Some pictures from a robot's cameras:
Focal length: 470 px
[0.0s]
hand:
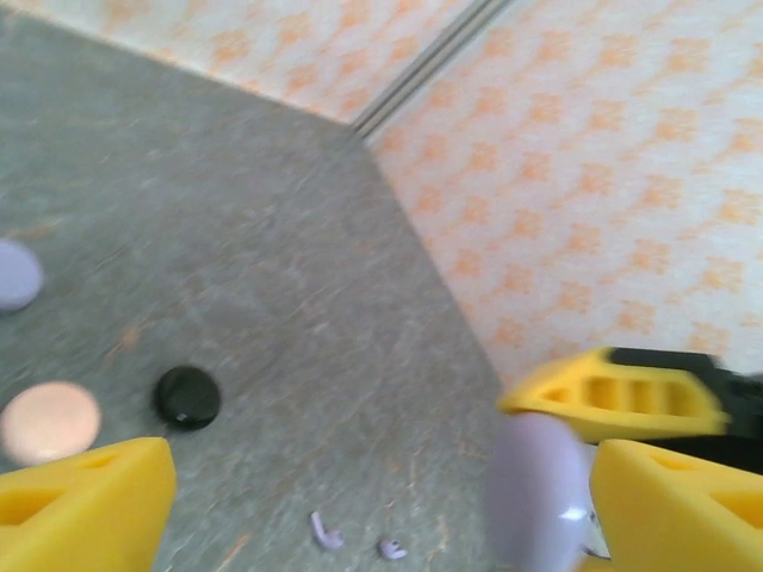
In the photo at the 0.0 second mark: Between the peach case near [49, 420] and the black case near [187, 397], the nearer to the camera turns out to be the peach case.
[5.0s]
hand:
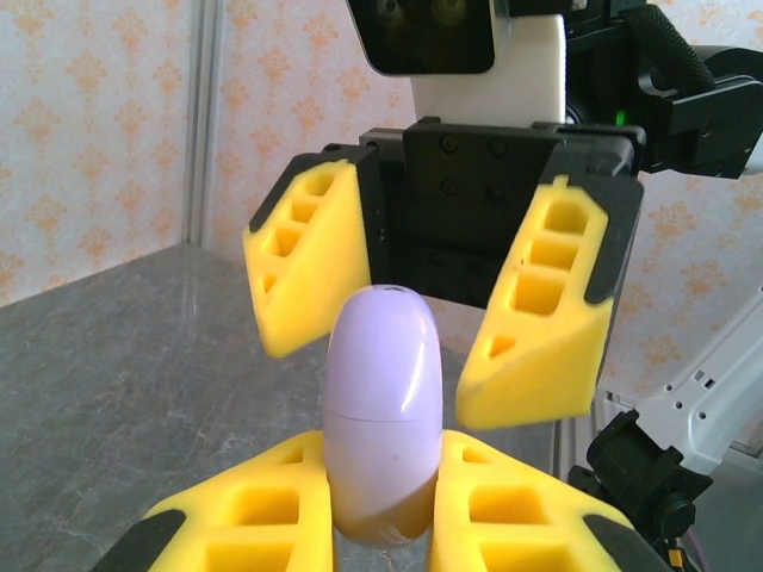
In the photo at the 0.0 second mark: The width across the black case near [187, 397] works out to 4.8cm.
